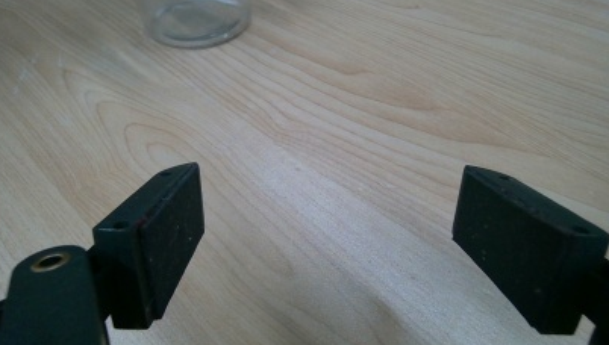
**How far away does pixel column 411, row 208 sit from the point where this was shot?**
6.0 inches

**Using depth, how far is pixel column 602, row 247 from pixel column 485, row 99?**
6.1 inches

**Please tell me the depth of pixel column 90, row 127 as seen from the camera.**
7.1 inches

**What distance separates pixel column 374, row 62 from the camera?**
8.6 inches

